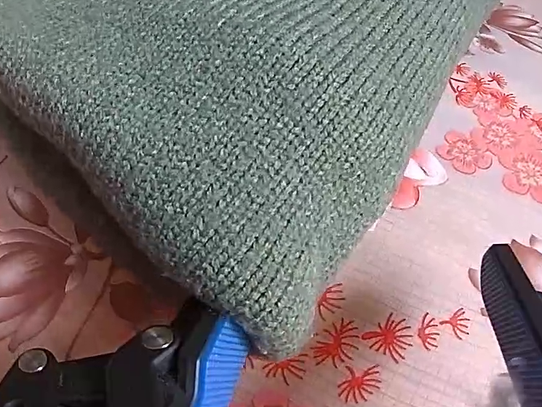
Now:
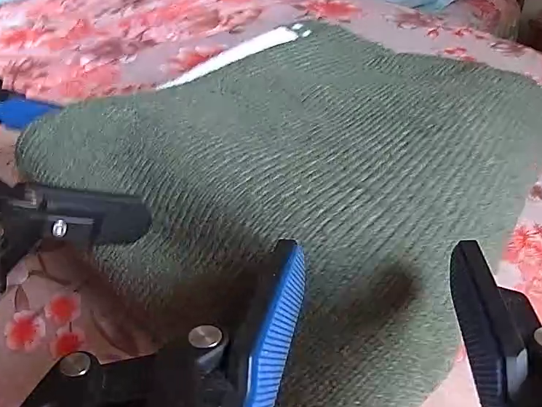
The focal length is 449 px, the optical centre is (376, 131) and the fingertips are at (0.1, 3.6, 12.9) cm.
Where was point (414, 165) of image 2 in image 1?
out of view
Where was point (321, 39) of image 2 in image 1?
out of view
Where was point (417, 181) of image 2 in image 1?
out of view
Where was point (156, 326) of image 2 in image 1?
[66, 188]
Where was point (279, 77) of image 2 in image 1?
out of view
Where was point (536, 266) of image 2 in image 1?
[493, 112]
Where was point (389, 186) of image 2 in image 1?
[325, 0]
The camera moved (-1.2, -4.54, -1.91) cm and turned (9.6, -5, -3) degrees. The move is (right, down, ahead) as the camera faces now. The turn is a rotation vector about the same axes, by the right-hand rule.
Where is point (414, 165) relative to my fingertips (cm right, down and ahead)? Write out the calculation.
Same point in image 1: out of view, so can't triangulate
Depth by eye ≈ 17.9 cm
Right of the camera = (x - centre x) × depth / focal length = (414 - 376) × 17.9 / 449 = 1.5 cm
Down from the camera = (y - centre y) × depth / focal length = (165 - 131) × 17.9 / 449 = 1.4 cm
From the fingertips = (right, down, depth) - fingertips = (1.5, 1.4, 17.9) - (0.1, 3.6, 12.9) = (1.4, -2.2, 5.0) cm
Between the fingers? no
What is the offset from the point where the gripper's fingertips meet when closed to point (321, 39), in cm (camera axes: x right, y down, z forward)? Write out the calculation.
Same point in image 1: out of view, so can't triangulate
Depth by eye ≈ 28.2 cm
Right of the camera = (x - centre x) × depth / focal length = (321 - 376) × 28.2 / 449 = -3.5 cm
Down from the camera = (y - centre y) × depth / focal length = (39 - 131) × 28.2 / 449 = -5.8 cm
From the fingertips = (right, down, depth) - fingertips = (-3.5, -5.8, 28.2) - (0.1, 3.6, 12.9) = (-3.6, -9.4, 15.3) cm
Between the fingers? no
